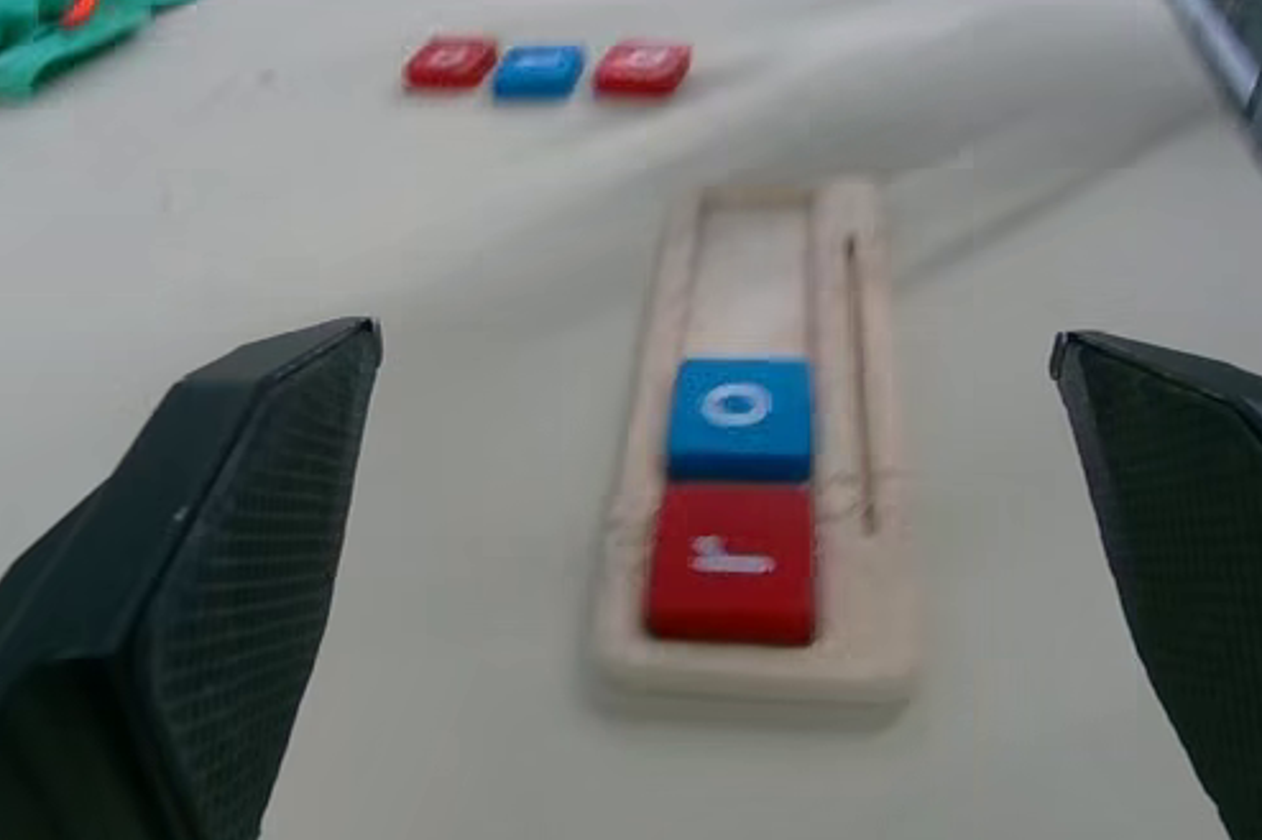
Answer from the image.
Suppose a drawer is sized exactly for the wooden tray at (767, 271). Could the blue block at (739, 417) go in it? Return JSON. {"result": "yes"}
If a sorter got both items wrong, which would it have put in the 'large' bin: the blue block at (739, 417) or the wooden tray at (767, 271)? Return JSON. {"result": "the blue block"}
